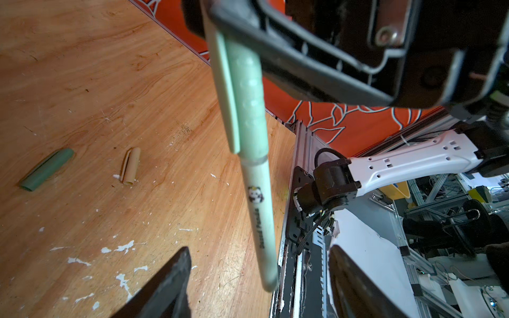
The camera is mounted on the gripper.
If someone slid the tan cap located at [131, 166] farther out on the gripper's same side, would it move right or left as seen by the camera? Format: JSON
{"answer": "left"}

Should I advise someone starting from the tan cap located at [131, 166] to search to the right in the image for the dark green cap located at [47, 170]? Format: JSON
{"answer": "no"}

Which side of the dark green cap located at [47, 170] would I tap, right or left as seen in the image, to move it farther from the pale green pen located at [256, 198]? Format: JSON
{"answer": "right"}

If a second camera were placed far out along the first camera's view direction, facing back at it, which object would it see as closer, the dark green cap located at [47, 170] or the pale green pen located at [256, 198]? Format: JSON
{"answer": "the dark green cap"}

